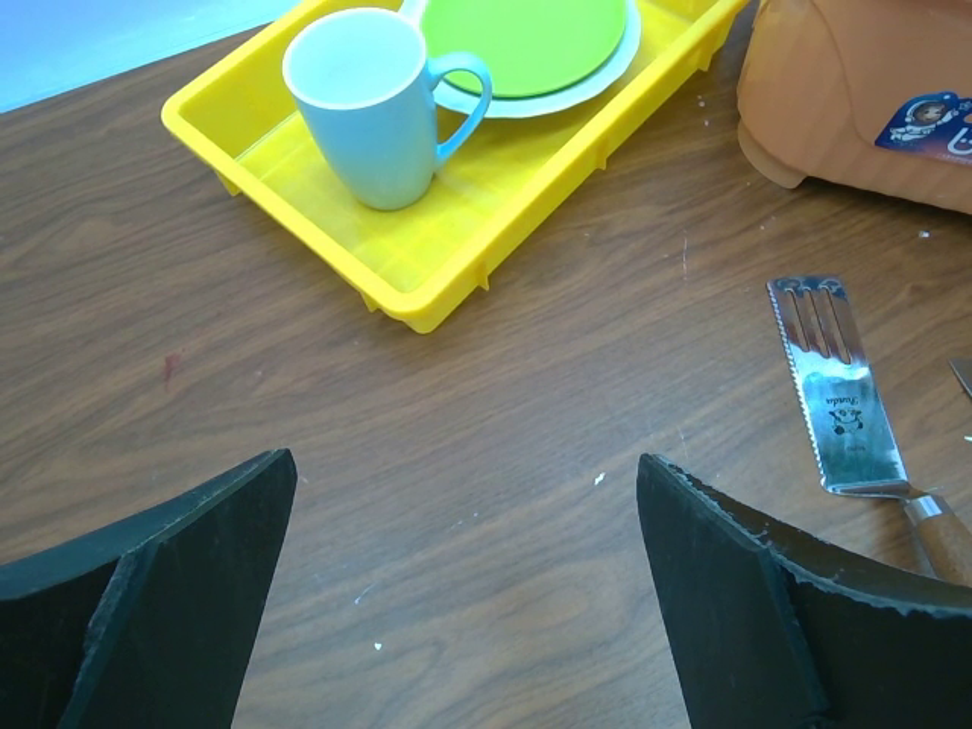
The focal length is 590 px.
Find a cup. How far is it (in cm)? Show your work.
Position in the image: (362, 76)
Edges: (299, 34), (450, 154)
Span in pixels = √((450 − 299)² + (154 − 34)²) = 193 px
True span ≈ 11.3 cm
Distance from the camera = focal length × true span / span in pixels = 590 × 11.3 / 193 = 34.5 cm
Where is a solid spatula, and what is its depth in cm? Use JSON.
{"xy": [852, 439], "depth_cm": 33.8}
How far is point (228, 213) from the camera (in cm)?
42.9
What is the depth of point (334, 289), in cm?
39.9
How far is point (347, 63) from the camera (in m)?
0.35
